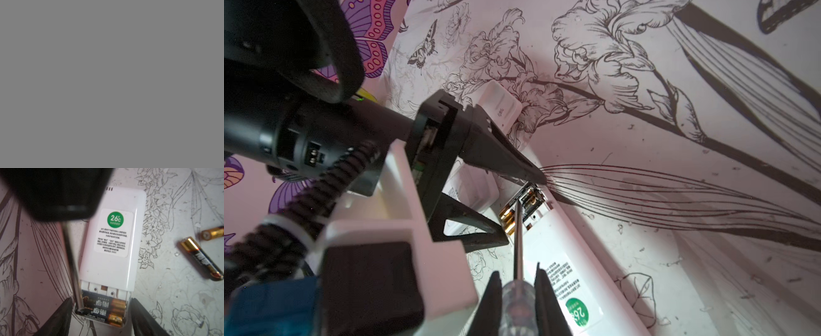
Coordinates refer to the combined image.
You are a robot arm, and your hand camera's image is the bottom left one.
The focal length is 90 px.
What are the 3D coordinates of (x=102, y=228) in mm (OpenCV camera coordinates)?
(-9, -22, 91)

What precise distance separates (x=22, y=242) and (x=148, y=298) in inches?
6.33

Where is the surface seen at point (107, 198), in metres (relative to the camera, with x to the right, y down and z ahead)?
(-0.005, -0.051, 0.095)

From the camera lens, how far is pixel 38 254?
0.106m

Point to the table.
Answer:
[175, 299]

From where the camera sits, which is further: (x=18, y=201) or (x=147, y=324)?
(x=18, y=201)

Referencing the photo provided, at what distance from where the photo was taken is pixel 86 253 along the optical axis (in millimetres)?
92

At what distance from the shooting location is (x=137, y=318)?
0.277ft

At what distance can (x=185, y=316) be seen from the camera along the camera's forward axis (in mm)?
101

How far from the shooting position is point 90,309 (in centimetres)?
8.8

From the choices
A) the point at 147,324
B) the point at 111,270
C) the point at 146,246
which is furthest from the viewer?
the point at 146,246

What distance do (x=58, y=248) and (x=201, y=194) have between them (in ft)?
0.560

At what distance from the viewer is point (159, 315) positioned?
0.101 m

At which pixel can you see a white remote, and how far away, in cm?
[111, 258], 8.9 cm

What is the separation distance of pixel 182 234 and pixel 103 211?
87mm

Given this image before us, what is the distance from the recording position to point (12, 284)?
102 millimetres

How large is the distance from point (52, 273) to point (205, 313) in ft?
0.522

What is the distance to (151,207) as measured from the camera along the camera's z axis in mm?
113
